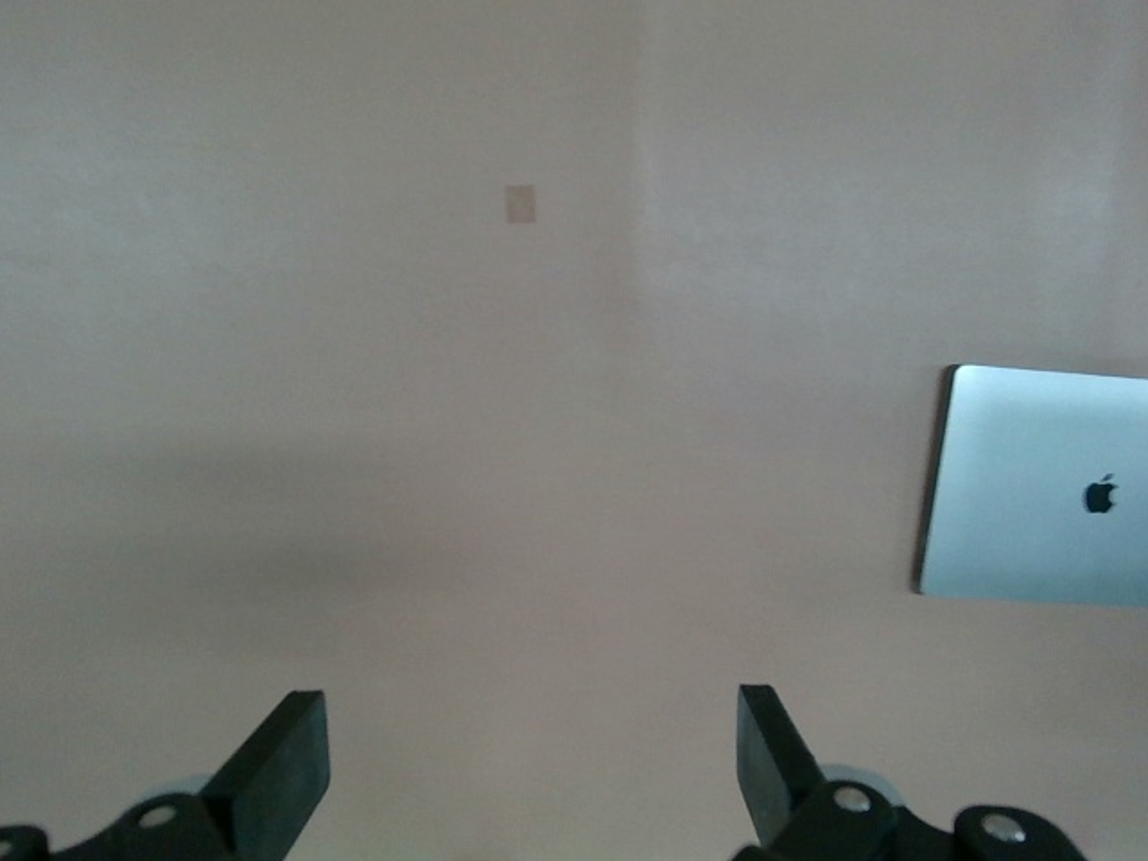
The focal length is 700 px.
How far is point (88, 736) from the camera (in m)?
0.60
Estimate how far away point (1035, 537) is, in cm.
62.4
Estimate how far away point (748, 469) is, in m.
0.60
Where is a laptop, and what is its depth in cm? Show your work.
Location: (1037, 488)
Opposite edges: (1031, 599), (1042, 371)
Span in the image = √((1042 − 1031)² + (599 − 371)²) = 228 px
Physical span ≈ 20.9 cm
Depth = focal length × physical span ÷ span in the image = 700 × 20.9 ÷ 228 = 64.2 cm
